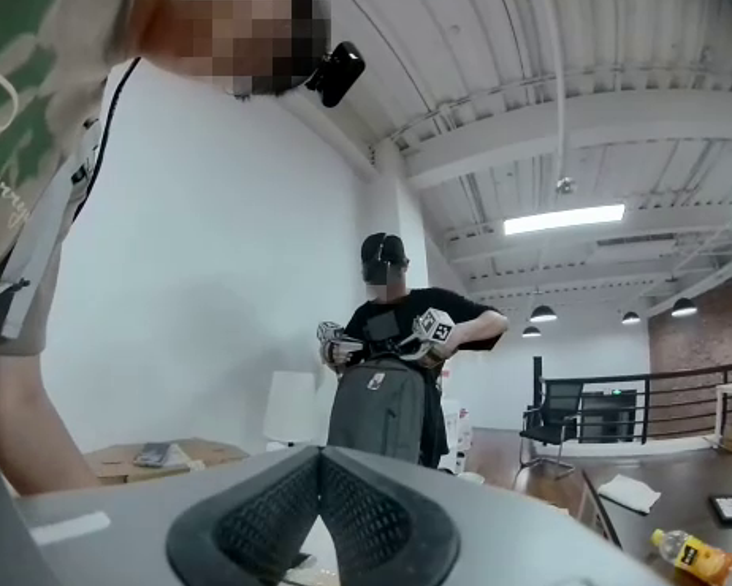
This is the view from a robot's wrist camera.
The camera sees point <114, 263> at a depth of 45 centimetres.
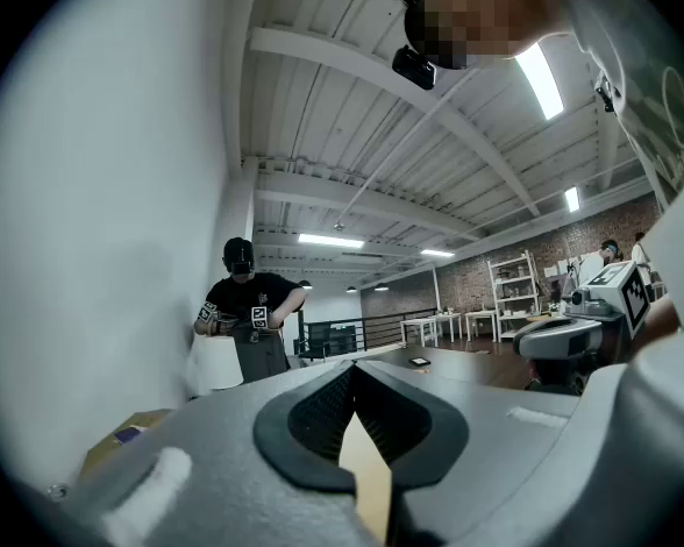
The camera sees point <240, 269> at a depth of 84 centimetres.
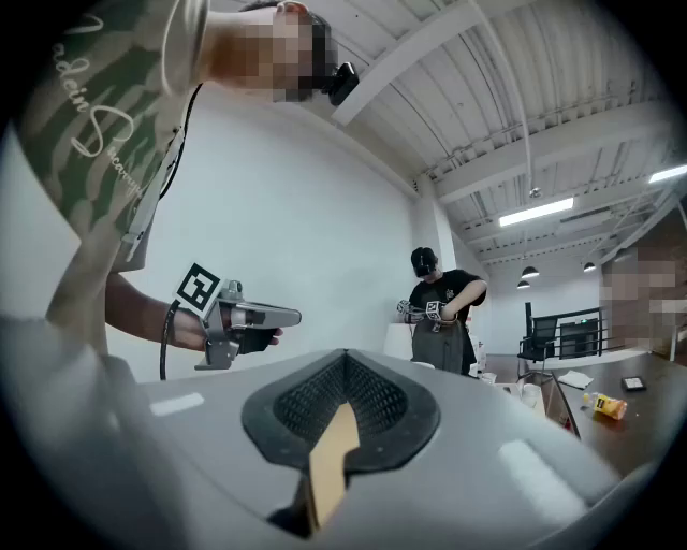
The camera sees point <331, 263> at a depth of 98 centimetres.
